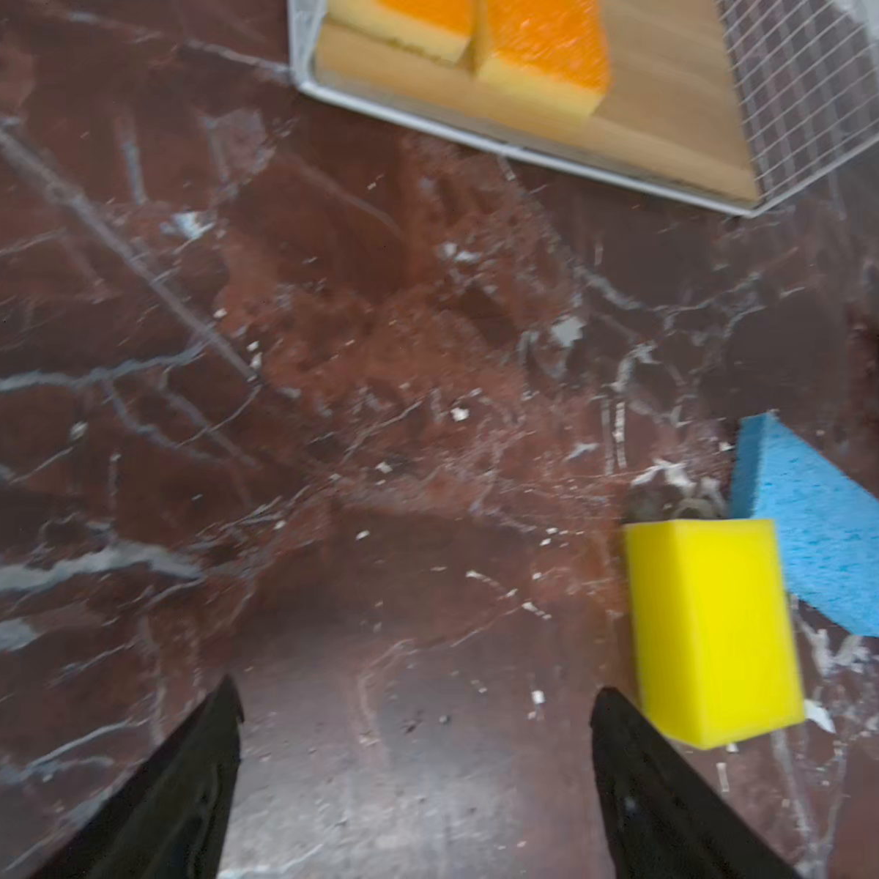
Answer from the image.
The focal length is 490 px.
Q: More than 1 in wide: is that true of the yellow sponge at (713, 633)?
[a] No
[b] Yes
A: [b]
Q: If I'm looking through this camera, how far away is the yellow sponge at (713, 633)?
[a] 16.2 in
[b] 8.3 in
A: [b]
